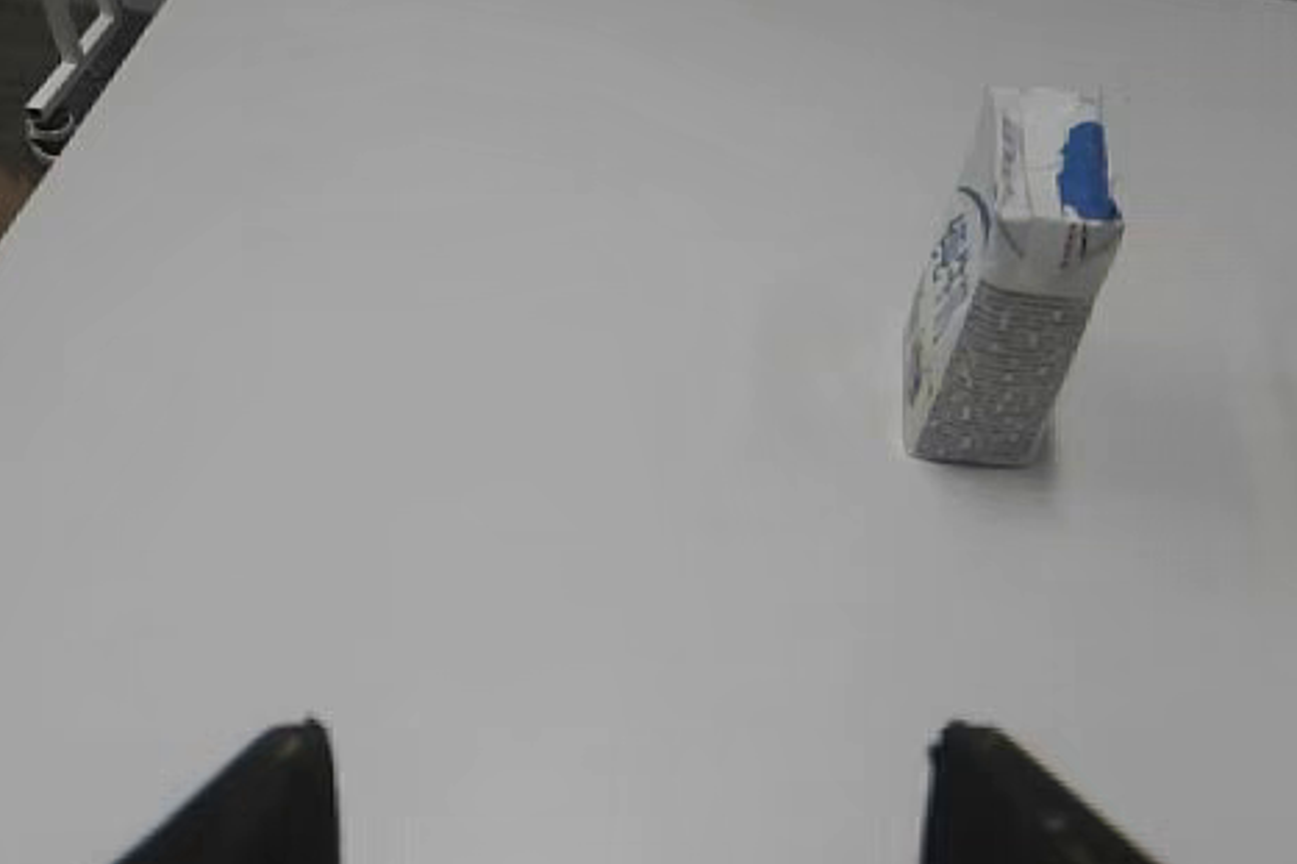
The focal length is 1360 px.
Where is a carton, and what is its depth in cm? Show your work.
Location: (1006, 287)
Endpoints: (950, 461), (1077, 96)
Apparent size = sqrt((1077 - 950)^2 + (461 - 96)^2) = 386 px
True size ≈ 11.8 cm
Distance from the camera = focal length * true size / apparent size = 1360 * 11.8 / 386 = 41.6 cm
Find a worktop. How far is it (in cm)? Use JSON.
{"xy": [490, 340], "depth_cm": 48.0}
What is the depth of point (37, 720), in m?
0.38
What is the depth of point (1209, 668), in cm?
40.6
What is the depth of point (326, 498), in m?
0.43
